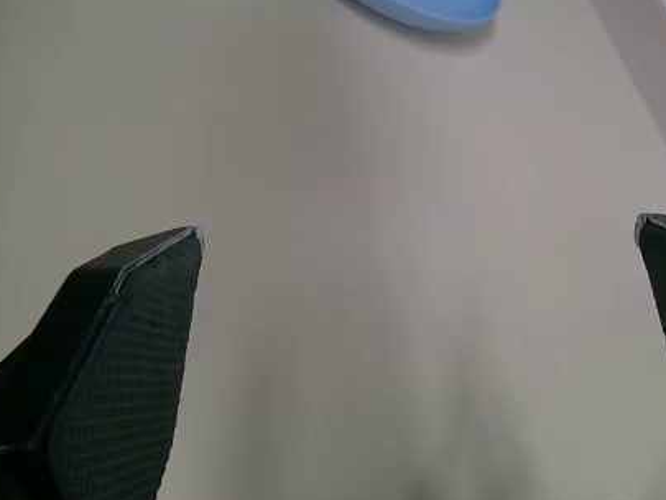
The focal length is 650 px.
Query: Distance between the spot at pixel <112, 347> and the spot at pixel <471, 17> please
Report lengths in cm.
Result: about 40.4 centimeters
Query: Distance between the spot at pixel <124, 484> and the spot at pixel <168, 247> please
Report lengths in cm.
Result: about 3.0 centimeters
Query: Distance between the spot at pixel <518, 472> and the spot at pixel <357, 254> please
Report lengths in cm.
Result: about 11.1 centimeters
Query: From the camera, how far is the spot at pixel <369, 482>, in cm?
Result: about 23.2 centimeters
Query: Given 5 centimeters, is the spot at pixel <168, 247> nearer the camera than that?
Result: no
